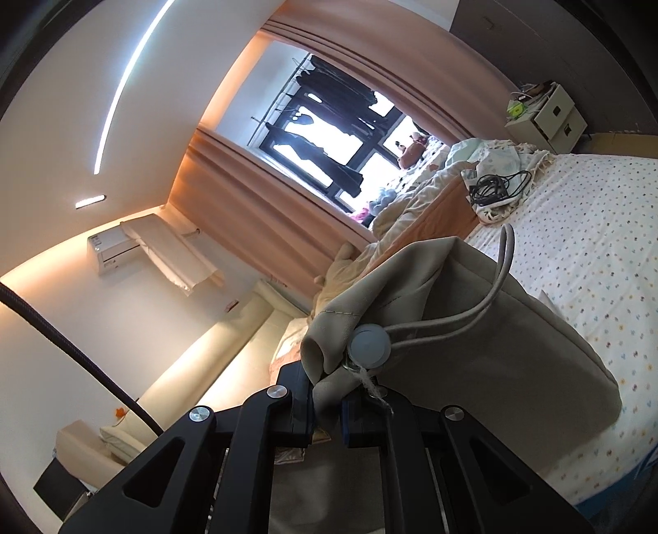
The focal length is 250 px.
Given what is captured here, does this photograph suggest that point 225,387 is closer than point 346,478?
No

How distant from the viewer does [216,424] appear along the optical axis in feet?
0.22

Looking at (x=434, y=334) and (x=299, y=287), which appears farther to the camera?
(x=299, y=287)

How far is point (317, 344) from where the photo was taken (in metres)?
0.08

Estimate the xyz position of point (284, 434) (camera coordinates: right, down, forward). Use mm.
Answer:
(-13, 46, 67)

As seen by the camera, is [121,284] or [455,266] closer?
[455,266]

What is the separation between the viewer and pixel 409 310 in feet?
0.30

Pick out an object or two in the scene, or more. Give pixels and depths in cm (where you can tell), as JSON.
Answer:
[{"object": "round grey cord stopper", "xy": [368, 344]}, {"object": "beige garment", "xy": [473, 353], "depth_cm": 10.9}]

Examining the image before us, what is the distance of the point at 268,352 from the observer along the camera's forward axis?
1611 millimetres

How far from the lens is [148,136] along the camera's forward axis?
108.8cm

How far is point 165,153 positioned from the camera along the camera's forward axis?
1328 millimetres

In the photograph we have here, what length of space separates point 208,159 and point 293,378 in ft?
6.23

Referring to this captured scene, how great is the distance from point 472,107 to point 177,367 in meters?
2.30

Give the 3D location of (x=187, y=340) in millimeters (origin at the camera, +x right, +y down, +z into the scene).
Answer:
(-852, 372, 1398)

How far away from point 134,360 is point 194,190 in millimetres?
1286

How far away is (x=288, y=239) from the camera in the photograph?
1780 millimetres

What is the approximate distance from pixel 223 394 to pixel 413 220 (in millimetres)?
1229

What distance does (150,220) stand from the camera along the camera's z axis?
1.50 m
